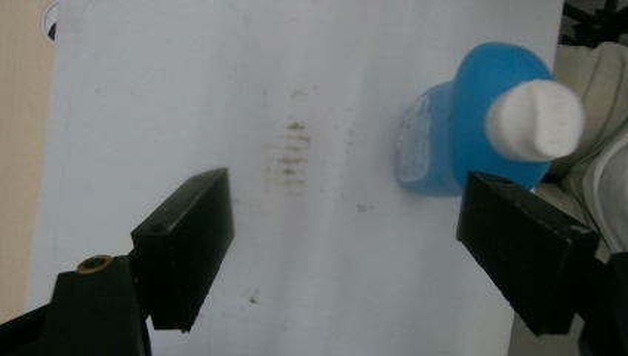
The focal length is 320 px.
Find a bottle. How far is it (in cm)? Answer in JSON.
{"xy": [493, 122], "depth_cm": 13.8}
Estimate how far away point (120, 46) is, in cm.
33.1
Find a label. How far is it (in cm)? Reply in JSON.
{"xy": [412, 143], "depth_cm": 24.4}
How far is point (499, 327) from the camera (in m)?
0.31
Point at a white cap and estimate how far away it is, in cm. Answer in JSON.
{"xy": [535, 120], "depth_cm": 12.1}
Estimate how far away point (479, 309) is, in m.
0.31
